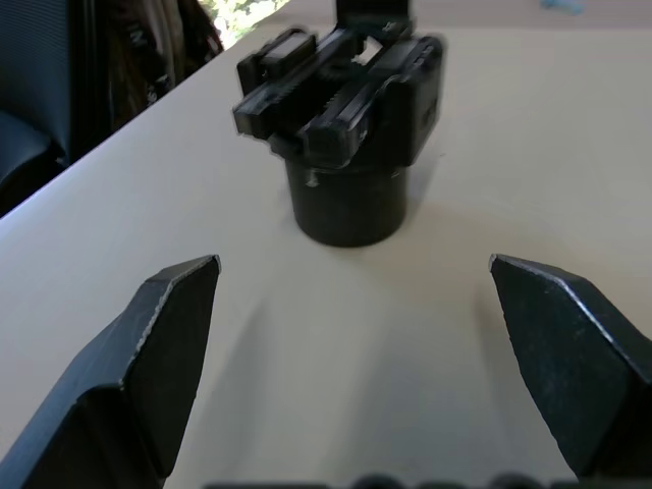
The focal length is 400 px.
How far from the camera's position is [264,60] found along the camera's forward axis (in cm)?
11.6

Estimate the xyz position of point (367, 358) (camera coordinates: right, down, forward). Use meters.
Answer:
(0.012, 0.035, 0.121)

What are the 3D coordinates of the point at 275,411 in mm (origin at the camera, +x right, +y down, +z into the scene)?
(-14, 48, 113)

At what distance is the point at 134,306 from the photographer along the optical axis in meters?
0.071

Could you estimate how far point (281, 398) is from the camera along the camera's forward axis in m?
0.115

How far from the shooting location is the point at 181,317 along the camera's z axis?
7.6cm

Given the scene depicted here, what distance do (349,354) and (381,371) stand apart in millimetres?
11

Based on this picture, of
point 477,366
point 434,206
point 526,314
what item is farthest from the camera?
point 434,206

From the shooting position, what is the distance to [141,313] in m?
0.068

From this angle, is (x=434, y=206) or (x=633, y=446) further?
(x=434, y=206)

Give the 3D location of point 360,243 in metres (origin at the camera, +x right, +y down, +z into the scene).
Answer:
(0.013, 0.001, 0.155)

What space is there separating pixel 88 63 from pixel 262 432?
1.847 ft

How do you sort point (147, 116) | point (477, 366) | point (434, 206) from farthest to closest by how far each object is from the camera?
point (147, 116) → point (434, 206) → point (477, 366)

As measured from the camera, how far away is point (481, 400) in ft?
0.344

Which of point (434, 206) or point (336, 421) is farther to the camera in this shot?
point (434, 206)

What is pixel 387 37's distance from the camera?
0.139 m

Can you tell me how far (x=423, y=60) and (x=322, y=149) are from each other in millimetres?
45

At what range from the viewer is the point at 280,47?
0.399 feet

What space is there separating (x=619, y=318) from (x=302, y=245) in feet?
0.366

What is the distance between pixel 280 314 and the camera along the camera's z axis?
0.450 ft

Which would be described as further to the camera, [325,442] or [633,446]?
[325,442]
